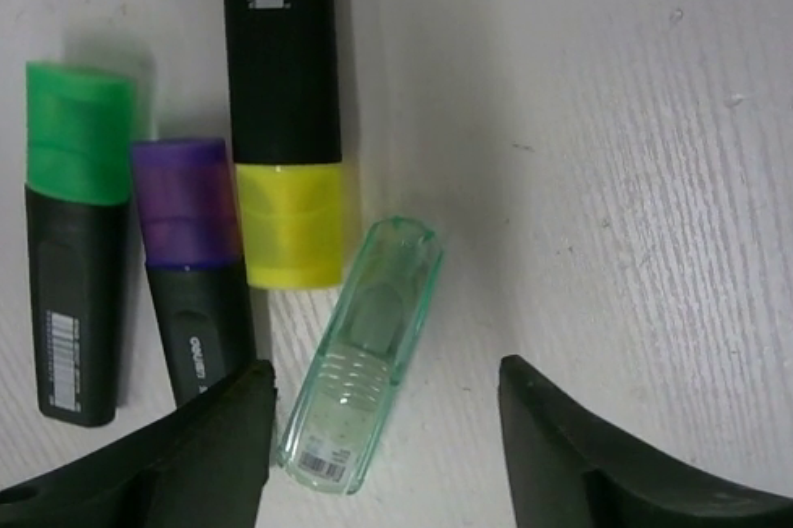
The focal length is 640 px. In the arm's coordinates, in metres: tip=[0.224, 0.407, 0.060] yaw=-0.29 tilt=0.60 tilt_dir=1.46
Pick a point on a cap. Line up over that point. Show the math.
Cap: at (184, 182)
Going straight down, the gripper lands at: (399, 338)
Gap right in the image ≈ -0.053 m
Gap up in the image ≈ 0.042 m
Image right, in the arm's axes = (cos(yaw), sin(yaw)) = (cos(-0.29), sin(-0.29)) = (0.958, -0.286)
Image up, in the arm's axes = (-sin(yaw), cos(yaw)) = (0.286, 0.958)
Move = gap right · image right + gap up · image up = -0.053 · (0.958, -0.286) + 0.042 · (0.286, 0.958) = (-0.039, 0.055) m
Goal = tip + move = (0.224, 0.407) + (-0.039, 0.055) = (0.185, 0.462) m
Distance to move = √((-0.039)² + 0.055²) = 0.067 m
Lined up already (within 0.02 m)? 0.067 ≥ 0.02, so no
